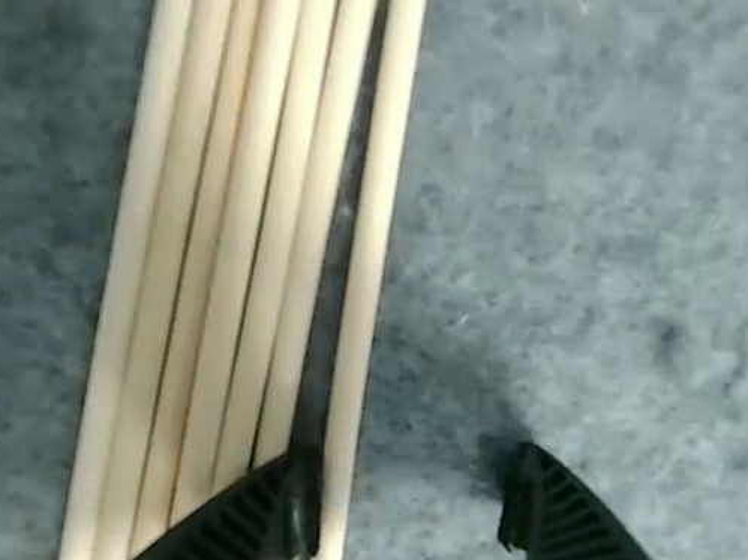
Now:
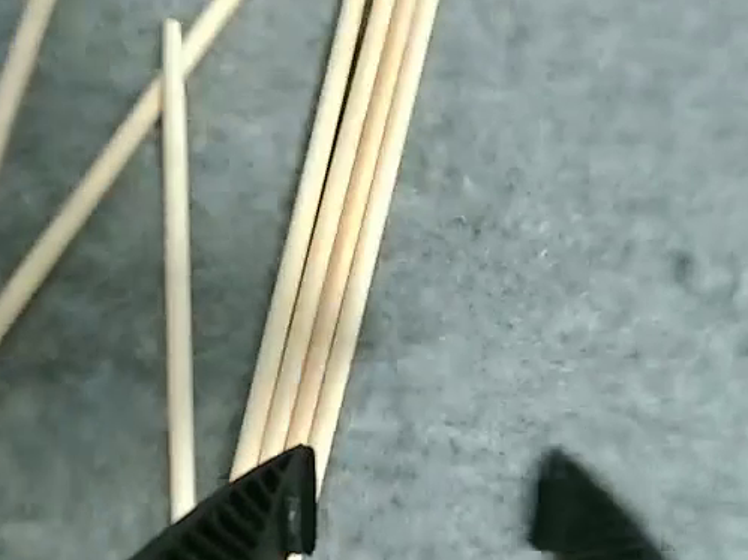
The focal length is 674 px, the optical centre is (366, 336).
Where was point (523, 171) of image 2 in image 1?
[442, 193]
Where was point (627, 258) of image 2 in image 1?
[587, 328]
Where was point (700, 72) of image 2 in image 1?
[727, 33]
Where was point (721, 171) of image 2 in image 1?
[740, 196]
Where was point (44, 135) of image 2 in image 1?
out of view
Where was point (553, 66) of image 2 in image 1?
[498, 19]
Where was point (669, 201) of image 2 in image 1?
[656, 242]
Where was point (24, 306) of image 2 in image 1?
out of view
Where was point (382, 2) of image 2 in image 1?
out of view
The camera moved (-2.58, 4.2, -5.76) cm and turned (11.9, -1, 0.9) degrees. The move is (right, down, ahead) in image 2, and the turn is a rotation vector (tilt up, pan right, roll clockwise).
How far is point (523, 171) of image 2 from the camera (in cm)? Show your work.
Same point in image 1: (442, 193)
Lens distortion: small
With the camera's turn undone = (442, 193) rotated by (-11.9, 1, -0.9) degrees = (451, 334)
Parallax in y = 334 − 171 = 163 px
Pixels from centre = 334 − 336 = -2 px
Depth = (focal length × move down − pixels from centre × move ahead) ÷ parallax = (674 × 4.2 − (-2) × (-5.76)) ÷ 163 = (2830.8 − 11.52) ÷ 163 = 2819.28 ÷ 163 = 17.3 cm
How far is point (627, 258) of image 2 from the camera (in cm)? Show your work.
Same point in image 1: (587, 328)
Lens distortion: small
With the camera's turn undone = (587, 328) rotated by (-11.9, 1, -0.9) degrees = (605, 466)
Parallax in y = 466 − 258 = 208 px
Pixels from centre = 466 − 336 = 130 px
Depth = (focal length × move down − pixels from centre × move ahead) ÷ parallax = (674 × 4.2 − 130 × (-5.76)) ÷ 208 = (2830.8 − (-748.8)) ÷ 208 = 3579.6 ÷ 208 = 17.2 cm
